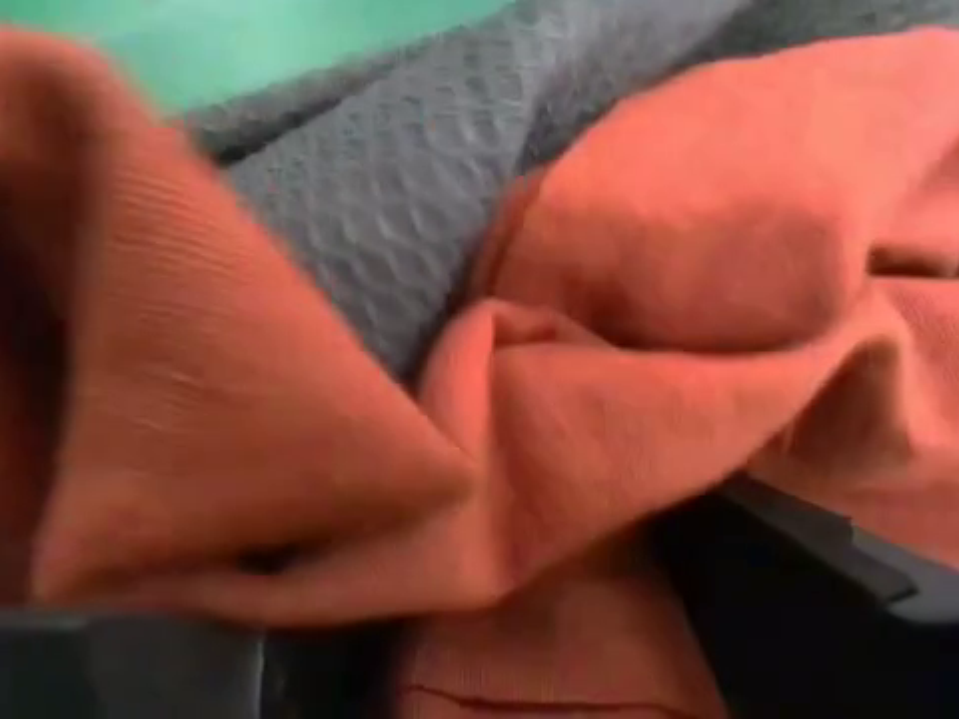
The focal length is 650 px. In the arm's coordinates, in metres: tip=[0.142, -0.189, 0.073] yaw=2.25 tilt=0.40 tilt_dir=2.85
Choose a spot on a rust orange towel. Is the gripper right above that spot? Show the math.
Rust orange towel: at (622, 400)
Spot straight below the gripper: (529, 472)
Offset right in the image ≈ -0.009 m (measured in the arm's xy plane; from this camera angle, the point appears right of the landing spot)
Offset up in the image ≈ 0.020 m
Image right, in the arm's axes = (cos(yaw), sin(yaw)) = (cos(2.25), sin(2.25)) = (-0.628, 0.778)
Image up, in the arm's axes = (-sin(yaw), cos(yaw)) = (-0.778, -0.628)
Move = offset right × image right + offset up × image up = -0.009 × (-0.628, 0.778) + 0.020 × (-0.778, -0.628) = (-0.010, -0.020) m
Goal = tip + move = (0.142, -0.189) + (-0.010, -0.020) = (0.132, -0.209) m
Length of the move = √((-0.010)² + (-0.020)²) = 0.022 m
Lined up (within 0.02 m)? 0.022 ≥ 0.02, so no
